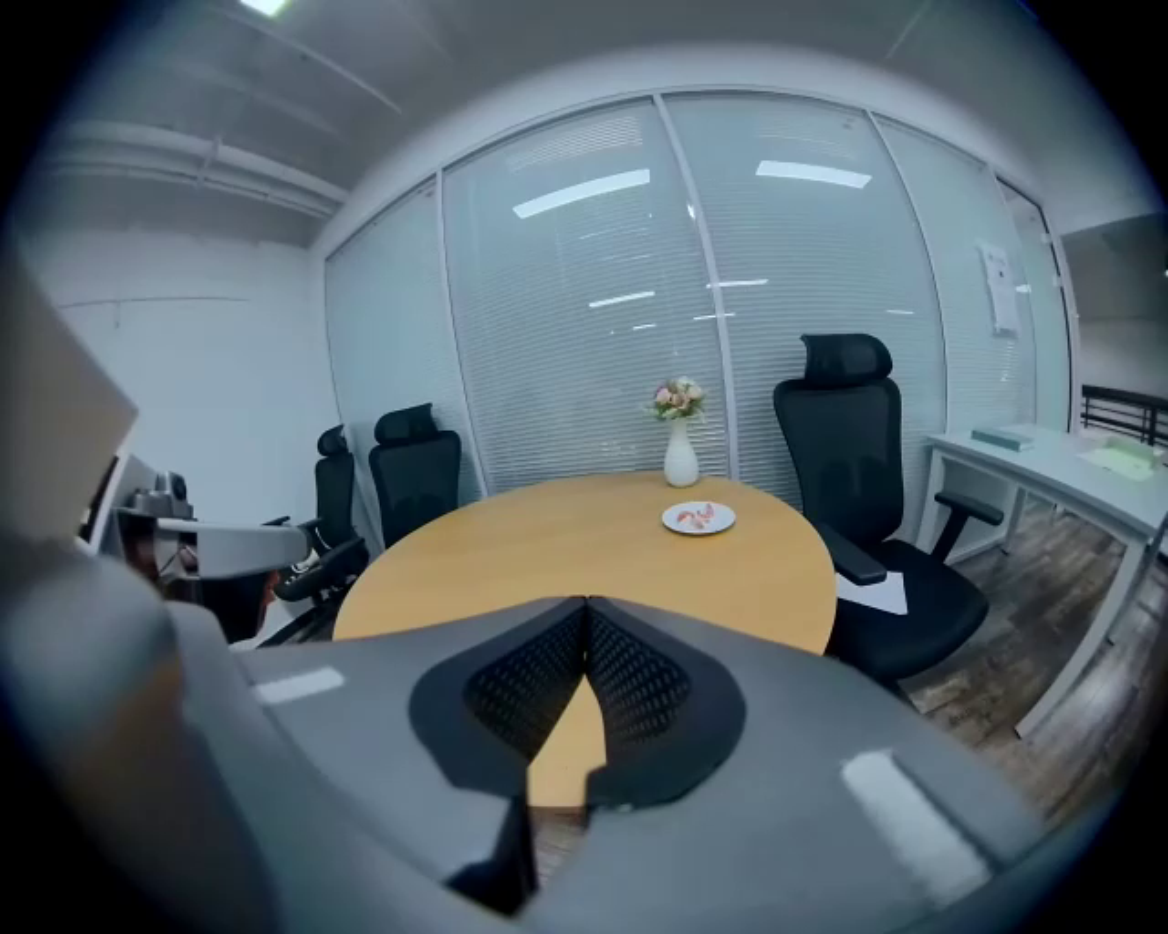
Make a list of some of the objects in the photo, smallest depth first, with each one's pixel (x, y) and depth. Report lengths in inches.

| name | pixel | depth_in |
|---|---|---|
| white plate | [723, 517] | 21.0 |
| white vase | [681, 466] | 30.0 |
| black office chair | [415, 464] | 45.5 |

